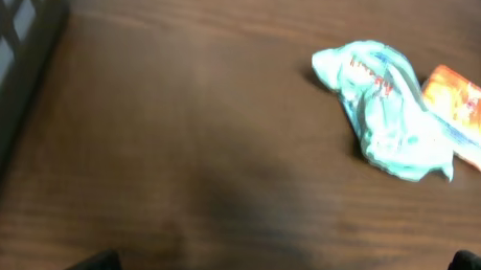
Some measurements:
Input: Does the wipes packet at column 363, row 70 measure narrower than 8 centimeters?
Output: Yes
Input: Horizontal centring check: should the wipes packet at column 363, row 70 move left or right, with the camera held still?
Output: left
